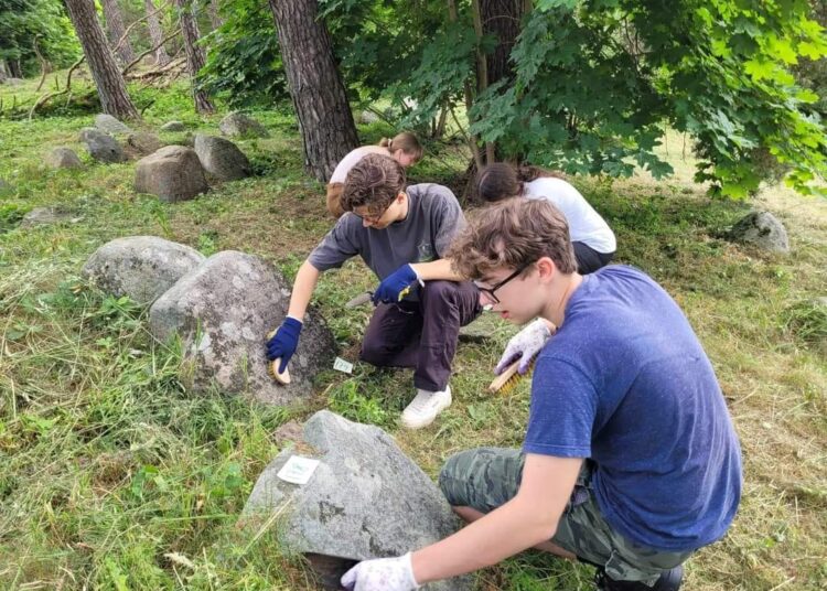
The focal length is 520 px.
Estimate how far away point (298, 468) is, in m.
1.875
